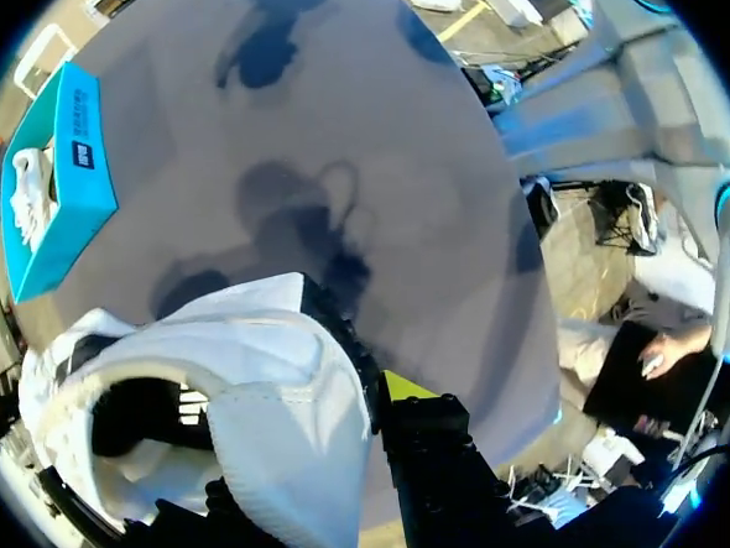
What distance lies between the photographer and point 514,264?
42.3cm

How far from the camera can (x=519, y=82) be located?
0.751 metres

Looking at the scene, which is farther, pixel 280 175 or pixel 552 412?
pixel 552 412

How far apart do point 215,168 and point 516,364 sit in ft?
2.146

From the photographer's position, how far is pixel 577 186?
878mm

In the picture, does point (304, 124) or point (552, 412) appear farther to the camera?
point (552, 412)

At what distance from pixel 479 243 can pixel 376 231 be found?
176 millimetres

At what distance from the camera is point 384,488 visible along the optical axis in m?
0.459

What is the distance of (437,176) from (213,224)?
339 mm

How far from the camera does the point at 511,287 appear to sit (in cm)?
42.9

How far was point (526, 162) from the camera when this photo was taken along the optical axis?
0.658m

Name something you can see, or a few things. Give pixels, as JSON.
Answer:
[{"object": "shoe", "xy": [214, 428]}]

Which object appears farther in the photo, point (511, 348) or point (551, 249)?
point (551, 249)

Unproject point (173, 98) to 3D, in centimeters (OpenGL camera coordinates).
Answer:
(-31.3, 29.0, -26.9)

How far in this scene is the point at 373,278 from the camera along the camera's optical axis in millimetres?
377

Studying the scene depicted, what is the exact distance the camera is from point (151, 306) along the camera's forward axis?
31.6cm

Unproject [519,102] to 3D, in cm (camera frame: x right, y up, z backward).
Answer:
(48.0, 52.9, -57.4)

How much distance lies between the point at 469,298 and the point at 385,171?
0.805 feet
